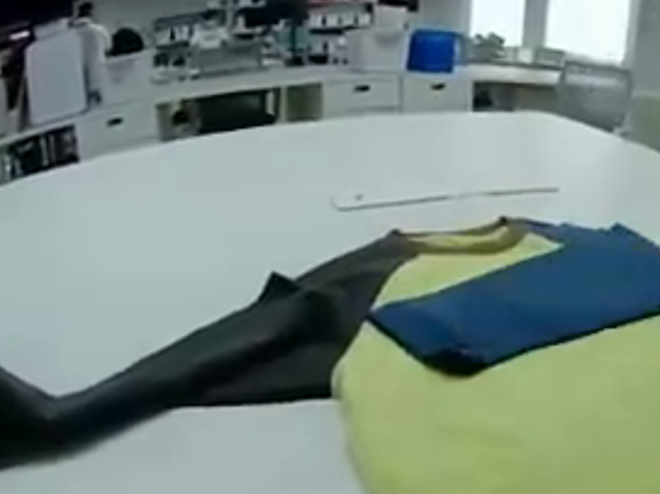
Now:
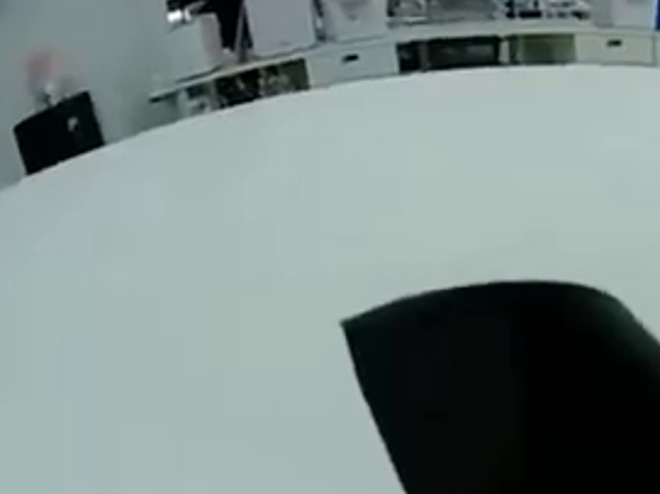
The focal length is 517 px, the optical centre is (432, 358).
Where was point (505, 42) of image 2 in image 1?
[270, 94]
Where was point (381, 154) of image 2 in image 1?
[36, 245]
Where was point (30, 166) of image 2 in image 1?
out of view
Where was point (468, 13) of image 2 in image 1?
[244, 63]
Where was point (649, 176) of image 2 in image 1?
[193, 241]
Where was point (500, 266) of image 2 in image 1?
[38, 331]
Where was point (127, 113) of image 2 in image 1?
out of view
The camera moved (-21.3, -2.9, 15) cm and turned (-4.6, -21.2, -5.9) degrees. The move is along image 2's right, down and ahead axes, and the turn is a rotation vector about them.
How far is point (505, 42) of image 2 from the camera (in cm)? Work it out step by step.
Match in image 1: (270, 94)
Lens distortion: too large to triangulate
Depth ≈ 280.9 cm
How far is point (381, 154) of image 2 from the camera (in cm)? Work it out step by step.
Match in image 1: (36, 245)
Lens distortion: too large to triangulate
Depth ≈ 45.8 cm
